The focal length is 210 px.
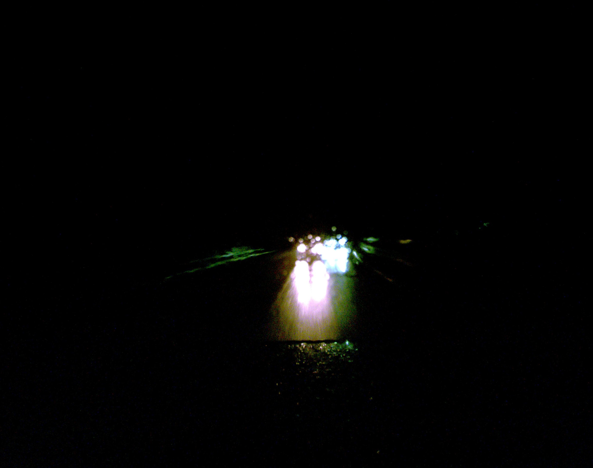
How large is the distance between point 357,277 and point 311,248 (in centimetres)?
736

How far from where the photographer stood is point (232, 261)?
1364cm

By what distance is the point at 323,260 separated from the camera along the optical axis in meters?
14.1

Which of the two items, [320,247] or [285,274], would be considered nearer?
[285,274]

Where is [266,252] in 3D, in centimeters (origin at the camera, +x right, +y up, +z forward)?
(-304, -156, 2042)

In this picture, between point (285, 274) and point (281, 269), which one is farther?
point (281, 269)

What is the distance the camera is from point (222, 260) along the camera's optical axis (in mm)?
14479

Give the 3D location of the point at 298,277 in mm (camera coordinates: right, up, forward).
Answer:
(32, -1743, 8730)

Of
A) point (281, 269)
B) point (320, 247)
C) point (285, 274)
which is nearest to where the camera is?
point (285, 274)

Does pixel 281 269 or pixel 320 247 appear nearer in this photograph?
pixel 281 269

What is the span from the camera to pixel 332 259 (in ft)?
48.6

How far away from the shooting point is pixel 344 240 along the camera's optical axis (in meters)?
28.7

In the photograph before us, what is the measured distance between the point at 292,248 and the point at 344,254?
385 inches

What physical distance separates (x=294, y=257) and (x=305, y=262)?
192 centimetres

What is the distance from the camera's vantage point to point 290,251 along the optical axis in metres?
21.4

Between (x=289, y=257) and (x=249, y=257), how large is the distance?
10.7ft

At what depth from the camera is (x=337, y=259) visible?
14203 mm

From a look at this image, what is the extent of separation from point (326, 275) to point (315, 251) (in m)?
6.33

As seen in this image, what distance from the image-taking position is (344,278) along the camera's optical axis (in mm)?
8399

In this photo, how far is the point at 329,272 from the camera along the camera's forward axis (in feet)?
31.3

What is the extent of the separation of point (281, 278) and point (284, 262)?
468cm

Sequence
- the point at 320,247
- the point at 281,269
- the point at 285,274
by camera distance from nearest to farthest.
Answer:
1. the point at 285,274
2. the point at 281,269
3. the point at 320,247

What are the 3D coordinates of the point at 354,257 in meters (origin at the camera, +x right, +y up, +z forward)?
(4.04, -1.53, 14.92)
